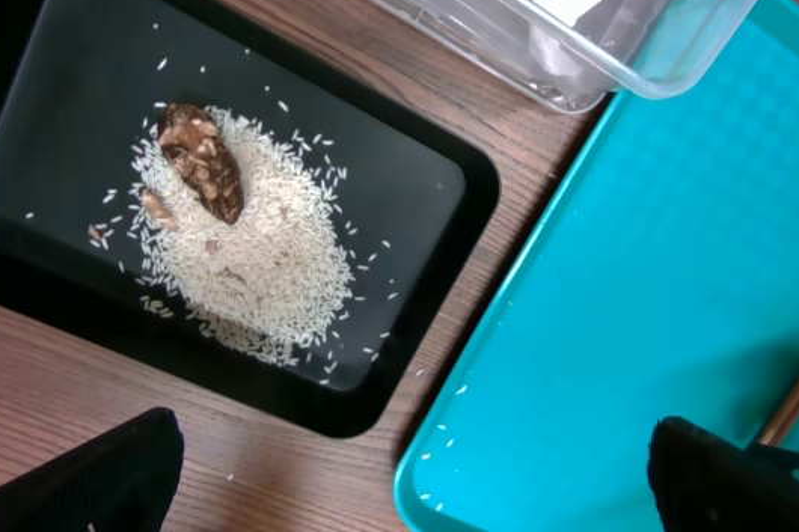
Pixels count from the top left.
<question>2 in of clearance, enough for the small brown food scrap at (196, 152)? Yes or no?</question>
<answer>Yes.</answer>
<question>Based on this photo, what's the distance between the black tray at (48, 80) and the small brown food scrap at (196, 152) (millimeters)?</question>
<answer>It comes to 90 mm.</answer>
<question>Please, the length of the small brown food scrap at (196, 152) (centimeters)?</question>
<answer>Best guess, 7.1 cm.</answer>
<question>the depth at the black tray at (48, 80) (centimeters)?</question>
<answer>It's about 25.9 cm away.</answer>
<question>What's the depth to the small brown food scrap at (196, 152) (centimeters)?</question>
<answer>That's 25.6 cm.</answer>
